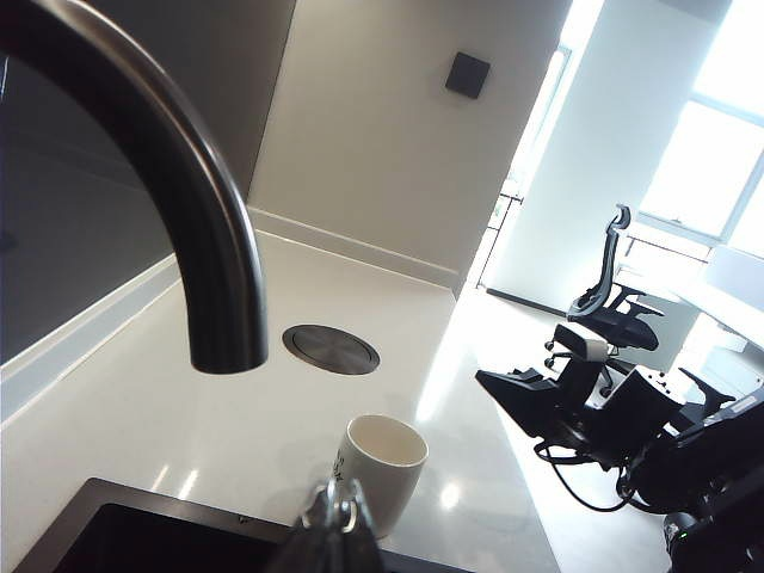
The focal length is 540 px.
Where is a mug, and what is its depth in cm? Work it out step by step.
Location: (388, 447)
Edges: (337, 458), (413, 489)
Size in pixels = sqrt((413 - 337)^2 + (489 - 458)^2) = 82 px
Actual size: about 8.1 cm
Depth = focal length * actual size / size in pixels = 540 * 8.1 / 82 = 53.3 cm
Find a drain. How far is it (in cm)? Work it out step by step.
Location: (330, 349)
Edges: (283, 333), (377, 364)
Size in pixels = sqrt((377 - 283)^2 + (364 - 333)^2) = 99 px
Actual size: about 16.3 cm
Depth = focal length * actual size / size in pixels = 540 * 16.3 / 99 = 88.9 cm
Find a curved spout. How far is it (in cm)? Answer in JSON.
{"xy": [69, 42], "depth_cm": 13.9}
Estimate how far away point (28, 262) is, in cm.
52.4
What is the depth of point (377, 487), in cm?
52.0
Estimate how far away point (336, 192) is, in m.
1.347
